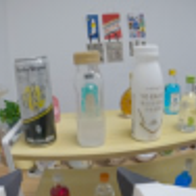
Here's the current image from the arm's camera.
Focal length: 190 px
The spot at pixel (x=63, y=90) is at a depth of two thousand one hundred eight millimetres.
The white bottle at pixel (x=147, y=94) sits two hundred sixty-six millimetres from the camera.
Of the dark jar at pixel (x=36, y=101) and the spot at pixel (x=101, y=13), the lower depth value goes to the dark jar at pixel (x=36, y=101).
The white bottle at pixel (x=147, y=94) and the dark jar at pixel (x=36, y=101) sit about one hundred sixty-four millimetres from each other.
